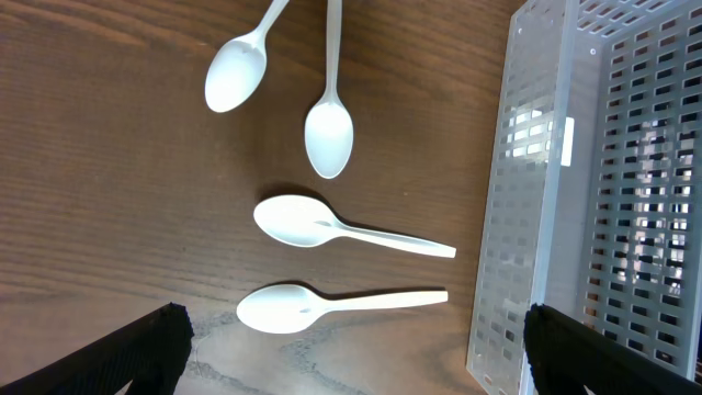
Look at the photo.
camera to the surface at x=318, y=267 distance pls
(Unit: m)
0.280 m
is the surface at x=633, y=82 closer than 0.2 m to the camera
no
Give me the range from the camera to the surface at x=387, y=21. (Unit: m)
0.292 m
What is the distance between the camera and the surface at x=305, y=117? (Unit: m)
0.278 m
So how far away from us is the surface at x=430, y=136 in this picture? (Unit: m)
0.300 m
which is deeper the surface at x=66, y=136 or the surface at x=482, y=339
the surface at x=482, y=339
Estimate the real-world distance between the surface at x=387, y=21 and the surface at x=66, y=136. (Unit: m)
0.254 m
